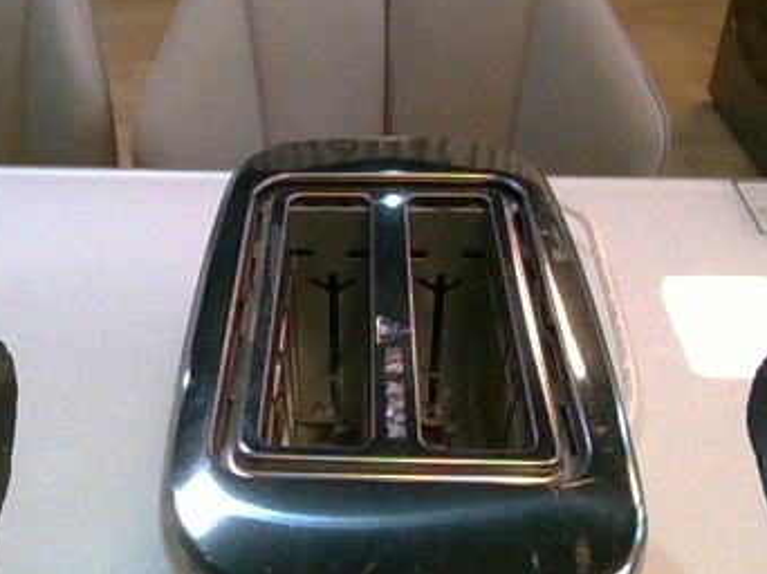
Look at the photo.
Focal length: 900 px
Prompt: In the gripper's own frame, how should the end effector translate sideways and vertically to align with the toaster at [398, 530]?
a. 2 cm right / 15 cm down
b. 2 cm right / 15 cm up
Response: a

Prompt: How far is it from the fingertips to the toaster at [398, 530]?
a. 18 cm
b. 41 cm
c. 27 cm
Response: a

